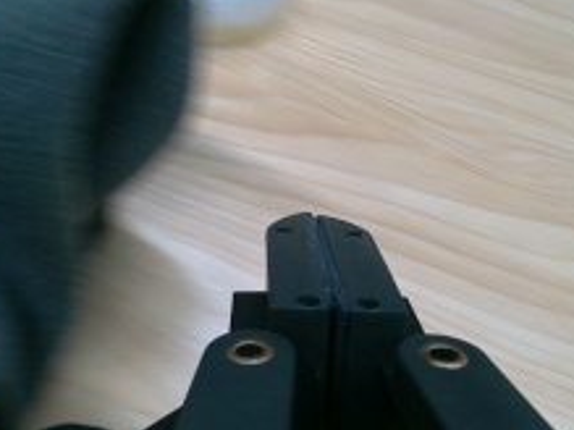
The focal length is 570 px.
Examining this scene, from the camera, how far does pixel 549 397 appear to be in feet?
0.52

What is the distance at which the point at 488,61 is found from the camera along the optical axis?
0.891ft

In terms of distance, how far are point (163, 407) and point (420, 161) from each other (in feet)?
0.43

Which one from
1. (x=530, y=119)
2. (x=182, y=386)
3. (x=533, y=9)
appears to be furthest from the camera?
(x=533, y=9)

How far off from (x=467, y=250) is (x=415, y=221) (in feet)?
0.06

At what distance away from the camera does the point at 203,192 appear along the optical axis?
0.19 m

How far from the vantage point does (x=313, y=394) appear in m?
0.08

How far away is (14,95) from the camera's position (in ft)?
0.32

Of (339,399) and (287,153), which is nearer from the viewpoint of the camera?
(339,399)

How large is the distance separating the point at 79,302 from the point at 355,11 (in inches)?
7.92

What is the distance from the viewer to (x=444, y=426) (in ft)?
0.20

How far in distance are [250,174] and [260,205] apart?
1.5 centimetres

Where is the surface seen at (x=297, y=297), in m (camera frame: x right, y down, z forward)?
(0.001, 0.012, 0.081)

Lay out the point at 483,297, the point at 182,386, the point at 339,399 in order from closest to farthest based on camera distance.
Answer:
the point at 339,399
the point at 182,386
the point at 483,297

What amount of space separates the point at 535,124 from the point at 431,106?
1.76 inches

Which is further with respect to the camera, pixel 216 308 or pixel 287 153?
pixel 287 153

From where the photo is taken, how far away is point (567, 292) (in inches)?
7.26

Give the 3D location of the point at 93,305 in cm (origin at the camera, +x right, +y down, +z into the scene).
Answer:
(-5.5, 2.5, 15.7)

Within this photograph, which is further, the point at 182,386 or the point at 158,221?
the point at 158,221

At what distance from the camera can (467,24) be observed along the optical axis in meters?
0.29

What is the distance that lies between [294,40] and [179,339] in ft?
0.52

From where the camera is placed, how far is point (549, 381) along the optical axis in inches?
6.36

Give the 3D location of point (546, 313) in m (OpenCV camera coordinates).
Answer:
(0.080, 0.031, 0.177)
